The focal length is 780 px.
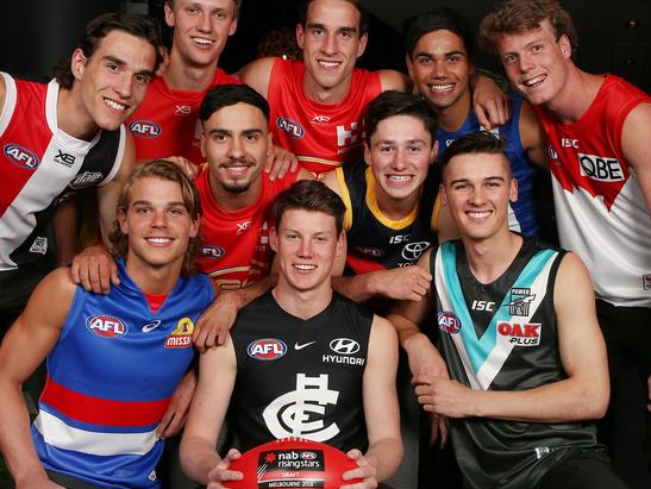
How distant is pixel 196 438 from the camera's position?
2327mm

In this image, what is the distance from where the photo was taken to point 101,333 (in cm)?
249

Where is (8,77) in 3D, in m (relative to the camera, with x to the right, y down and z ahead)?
(-1.11, -0.58, 2.72)

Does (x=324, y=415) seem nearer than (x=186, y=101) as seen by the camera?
Yes

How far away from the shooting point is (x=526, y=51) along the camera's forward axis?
9.21 feet

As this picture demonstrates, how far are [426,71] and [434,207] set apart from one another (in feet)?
2.11

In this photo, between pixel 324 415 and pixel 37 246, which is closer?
pixel 324 415

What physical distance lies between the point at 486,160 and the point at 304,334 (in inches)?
32.5

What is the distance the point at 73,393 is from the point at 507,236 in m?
1.50

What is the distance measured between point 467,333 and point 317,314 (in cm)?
49

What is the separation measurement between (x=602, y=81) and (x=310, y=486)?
5.77ft

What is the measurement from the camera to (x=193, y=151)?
3404 mm

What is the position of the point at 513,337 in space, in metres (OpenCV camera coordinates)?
(0.60, 0.29, 2.47)

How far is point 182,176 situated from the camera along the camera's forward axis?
8.69 ft

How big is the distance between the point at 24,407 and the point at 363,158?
168 centimetres

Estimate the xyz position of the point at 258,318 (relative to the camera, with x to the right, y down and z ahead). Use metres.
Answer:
(-0.22, 0.24, 2.53)

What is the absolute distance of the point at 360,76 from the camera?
3538 mm

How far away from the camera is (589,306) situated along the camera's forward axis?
2.42m

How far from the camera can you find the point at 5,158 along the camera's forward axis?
107 inches

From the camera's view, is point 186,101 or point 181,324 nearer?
point 181,324

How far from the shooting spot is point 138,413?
2542 mm
